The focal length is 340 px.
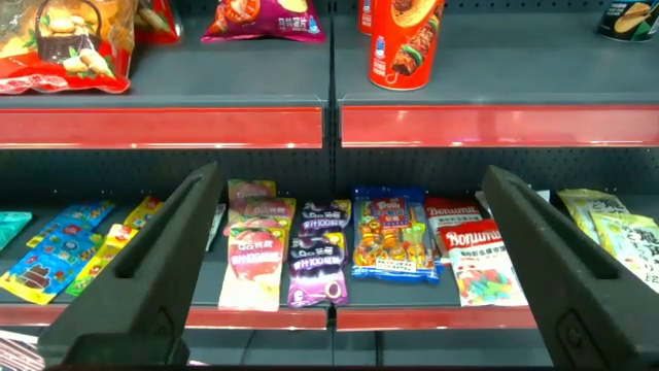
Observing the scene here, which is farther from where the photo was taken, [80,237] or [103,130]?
[80,237]

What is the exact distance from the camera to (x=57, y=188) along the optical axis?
0.78 meters

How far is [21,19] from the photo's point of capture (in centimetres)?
35.9

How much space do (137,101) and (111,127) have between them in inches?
1.51

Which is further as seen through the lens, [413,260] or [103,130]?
[413,260]

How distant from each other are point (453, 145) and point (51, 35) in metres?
0.43

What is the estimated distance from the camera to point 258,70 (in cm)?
38.1

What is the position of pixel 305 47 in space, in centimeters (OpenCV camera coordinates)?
(-3.3, -19.0, 43.7)

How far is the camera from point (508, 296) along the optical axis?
24.00 inches

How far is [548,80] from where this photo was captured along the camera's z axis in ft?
1.15

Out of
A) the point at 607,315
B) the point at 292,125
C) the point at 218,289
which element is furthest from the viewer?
the point at 218,289

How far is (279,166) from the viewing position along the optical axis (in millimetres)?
748

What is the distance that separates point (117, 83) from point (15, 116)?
10.6 cm

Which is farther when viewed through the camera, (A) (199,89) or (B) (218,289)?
(B) (218,289)

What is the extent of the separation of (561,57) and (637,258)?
20.06 inches

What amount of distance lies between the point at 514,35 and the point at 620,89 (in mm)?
177

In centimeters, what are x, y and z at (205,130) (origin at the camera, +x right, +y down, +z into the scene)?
(-12.3, -6.2, 32.8)

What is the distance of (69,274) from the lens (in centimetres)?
67.5

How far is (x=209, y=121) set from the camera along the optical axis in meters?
0.33

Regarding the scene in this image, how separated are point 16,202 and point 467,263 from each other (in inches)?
40.56

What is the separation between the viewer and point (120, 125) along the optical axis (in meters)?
0.33

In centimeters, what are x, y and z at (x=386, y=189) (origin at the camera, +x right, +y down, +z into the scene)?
(12.9, -0.9, 77.3)

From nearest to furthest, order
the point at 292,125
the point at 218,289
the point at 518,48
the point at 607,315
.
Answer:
the point at 607,315, the point at 292,125, the point at 518,48, the point at 218,289
